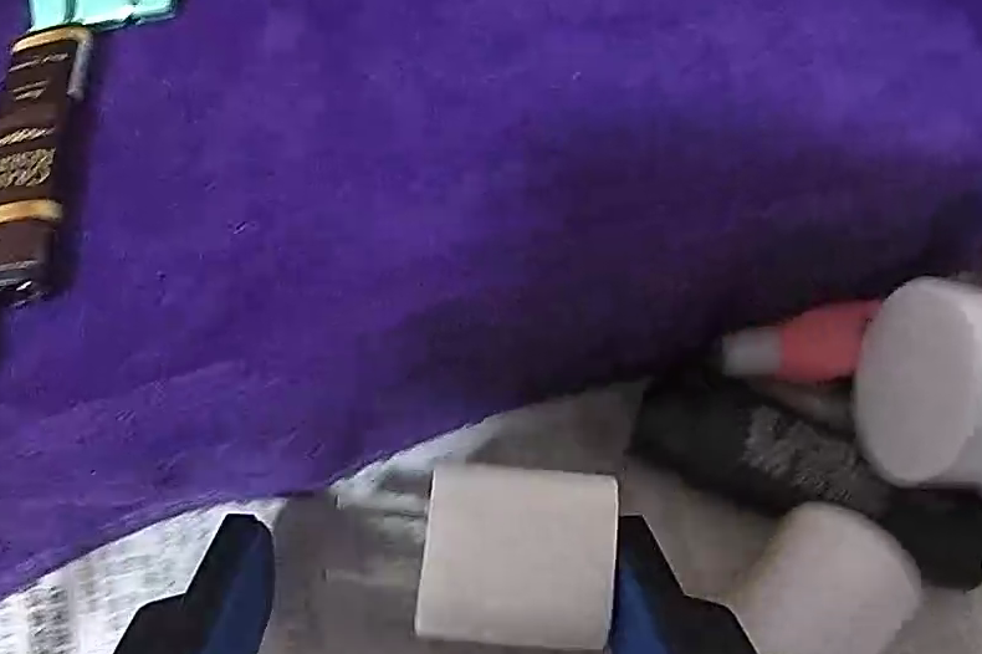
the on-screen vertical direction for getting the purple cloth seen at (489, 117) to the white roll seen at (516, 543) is down
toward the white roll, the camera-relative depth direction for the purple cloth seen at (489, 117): closer
